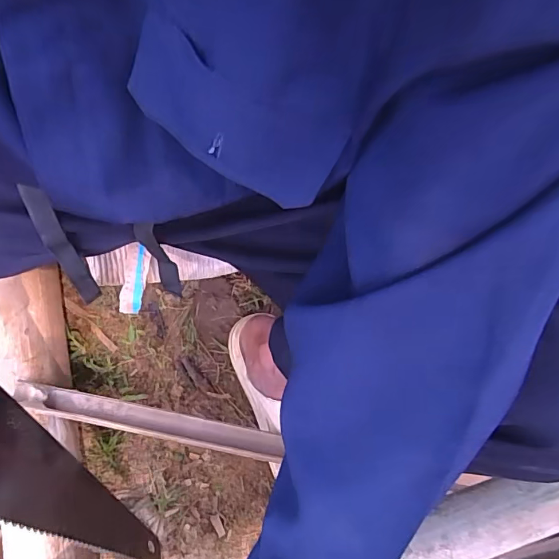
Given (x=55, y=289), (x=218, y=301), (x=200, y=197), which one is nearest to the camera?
(x=200, y=197)

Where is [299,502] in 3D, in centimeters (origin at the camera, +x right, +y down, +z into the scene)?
(1.1, 14.4, 27.7)

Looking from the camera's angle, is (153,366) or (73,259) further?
(153,366)

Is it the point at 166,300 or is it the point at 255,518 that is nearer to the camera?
the point at 255,518

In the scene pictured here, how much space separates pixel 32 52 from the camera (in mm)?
223

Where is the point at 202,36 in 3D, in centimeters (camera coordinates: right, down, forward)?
(-3.8, -10.7, 21.9)

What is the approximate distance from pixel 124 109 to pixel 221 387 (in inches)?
17.55

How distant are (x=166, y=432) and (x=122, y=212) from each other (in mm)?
298

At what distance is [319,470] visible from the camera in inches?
10.40

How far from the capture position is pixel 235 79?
220 mm

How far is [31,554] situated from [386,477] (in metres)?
0.400

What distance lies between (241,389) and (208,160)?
1.421 ft

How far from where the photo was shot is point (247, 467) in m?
0.590

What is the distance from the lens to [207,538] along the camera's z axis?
53.6 centimetres

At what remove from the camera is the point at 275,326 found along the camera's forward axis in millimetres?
540

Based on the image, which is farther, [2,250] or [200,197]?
[2,250]

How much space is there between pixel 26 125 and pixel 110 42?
0.062 m

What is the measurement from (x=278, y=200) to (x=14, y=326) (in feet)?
1.432

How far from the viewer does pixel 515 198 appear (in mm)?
182

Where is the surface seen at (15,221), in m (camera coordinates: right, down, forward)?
(-0.264, -0.054, 0.433)

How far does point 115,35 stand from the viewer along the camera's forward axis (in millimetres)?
241

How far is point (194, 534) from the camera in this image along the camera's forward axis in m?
0.536

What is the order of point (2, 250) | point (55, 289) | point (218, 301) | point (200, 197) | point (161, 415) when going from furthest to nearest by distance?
point (218, 301) → point (55, 289) → point (161, 415) → point (2, 250) → point (200, 197)
